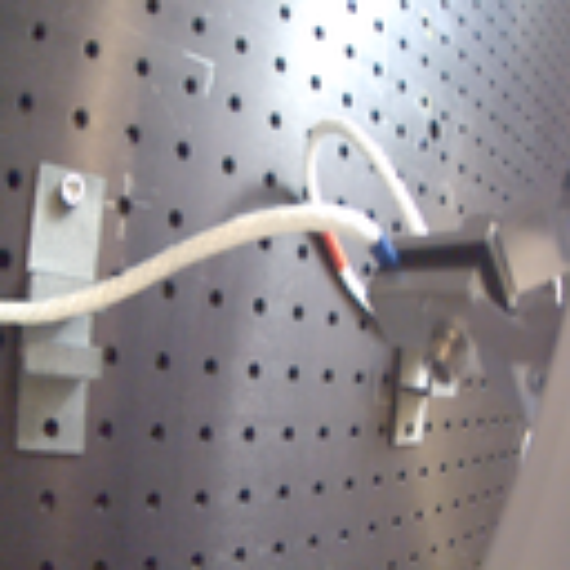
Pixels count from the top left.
**Does the camera see pixel (318, 73) at a greater distance than pixel (175, 77)? True or false?**
true

**Looking at this photo, what's the depth of pixel (367, 28)? Answer in a sentence.**
It's 27.7 cm away.

**What's the range from the camera to pixel (514, 95)? Tell me briefly.**
About 39.6 cm.

**pixel (131, 100) further than 10 cm from cam
True or false?**
true

**In this picture, how far from the camera is pixel (260, 523)? Tell me briefly.**
Depth: 23.2 cm.

**So how far away from us is pixel (345, 443) in this picture? Tell me briefly.**
Somewhere near 26.6 cm.

**what is distance between pixel (318, 73) and pixel (514, 95)
Tell me briefly.**
24.8 cm or so.

